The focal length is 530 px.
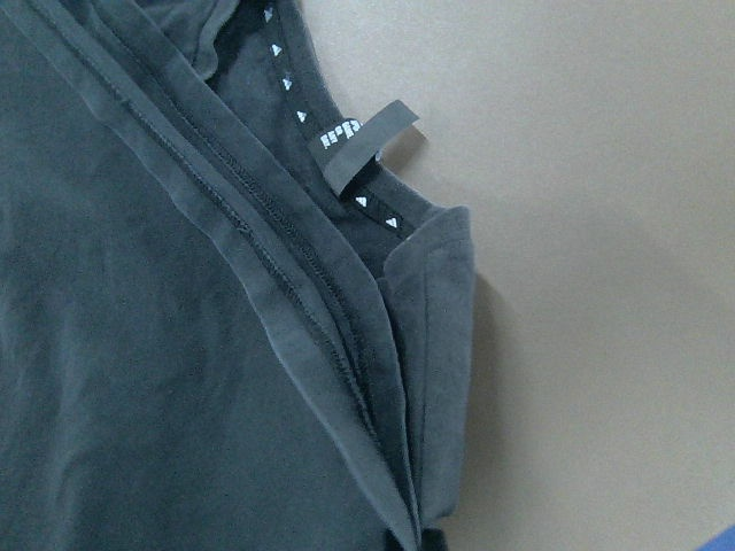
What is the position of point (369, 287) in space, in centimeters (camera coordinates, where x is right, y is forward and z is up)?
(0.0, 21.4, -0.6)

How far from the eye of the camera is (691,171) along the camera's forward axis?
23.8 cm

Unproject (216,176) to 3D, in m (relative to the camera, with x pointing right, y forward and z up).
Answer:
(-0.070, 0.242, 0.045)

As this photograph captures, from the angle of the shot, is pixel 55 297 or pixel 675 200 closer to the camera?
pixel 675 200

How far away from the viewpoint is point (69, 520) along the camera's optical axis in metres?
0.24

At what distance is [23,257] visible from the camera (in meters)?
0.27

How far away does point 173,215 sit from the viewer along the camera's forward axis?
9.89 inches

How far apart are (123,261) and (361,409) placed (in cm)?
14.0

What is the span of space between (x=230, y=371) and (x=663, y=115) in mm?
231

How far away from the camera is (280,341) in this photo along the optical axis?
21.8 centimetres

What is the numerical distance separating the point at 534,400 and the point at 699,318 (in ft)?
0.26

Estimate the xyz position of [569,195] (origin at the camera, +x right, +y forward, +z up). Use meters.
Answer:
(0.094, 0.249, 0.037)

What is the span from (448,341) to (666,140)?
0.14 meters

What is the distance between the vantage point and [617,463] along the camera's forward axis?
0.772 feet

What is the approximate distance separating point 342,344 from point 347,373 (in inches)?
0.49

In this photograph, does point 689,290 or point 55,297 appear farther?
point 55,297

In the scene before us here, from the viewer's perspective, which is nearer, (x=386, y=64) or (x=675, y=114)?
(x=675, y=114)

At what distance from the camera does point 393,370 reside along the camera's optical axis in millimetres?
198

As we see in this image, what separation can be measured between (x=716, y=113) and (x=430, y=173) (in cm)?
13.0

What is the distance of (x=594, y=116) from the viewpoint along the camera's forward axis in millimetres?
250

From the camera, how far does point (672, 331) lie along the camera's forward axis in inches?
9.24
